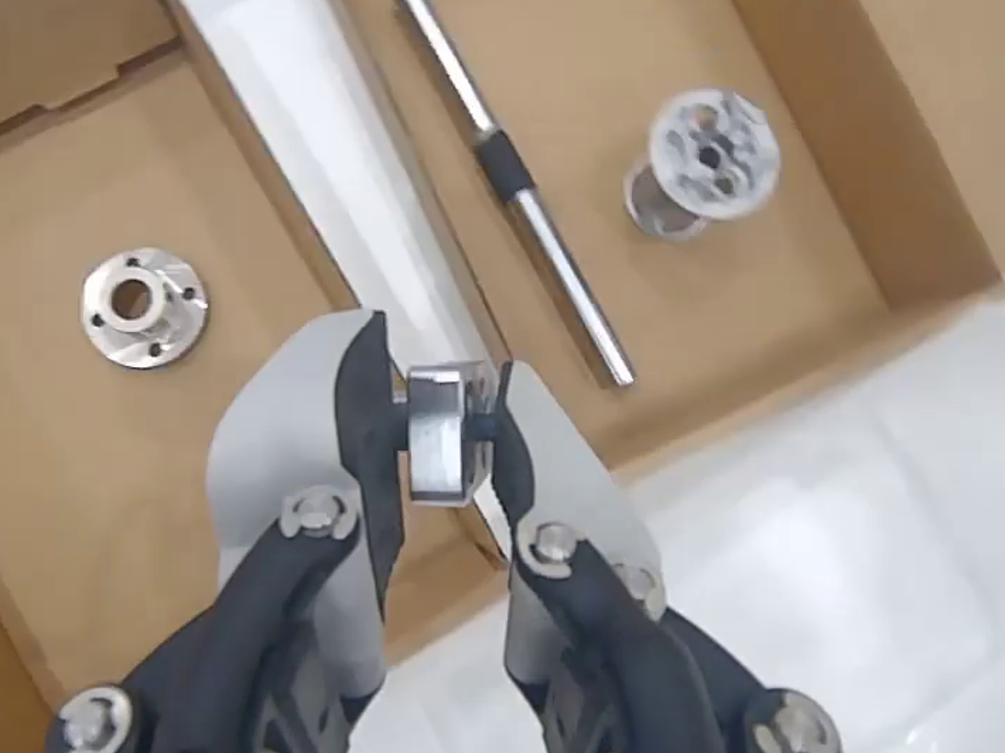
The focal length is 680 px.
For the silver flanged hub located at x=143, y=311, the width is 2.2 in.
